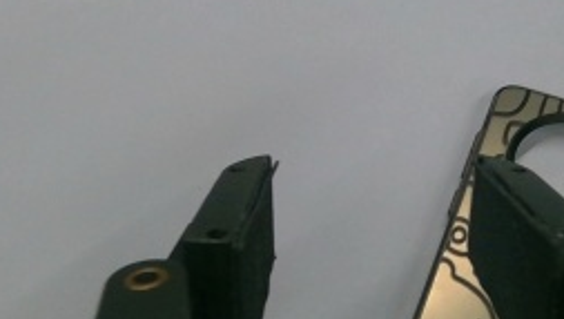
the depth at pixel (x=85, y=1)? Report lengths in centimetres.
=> 27.6 centimetres
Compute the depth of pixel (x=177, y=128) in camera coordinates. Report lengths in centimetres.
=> 21.9 centimetres
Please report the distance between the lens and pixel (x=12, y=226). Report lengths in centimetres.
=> 20.0 centimetres
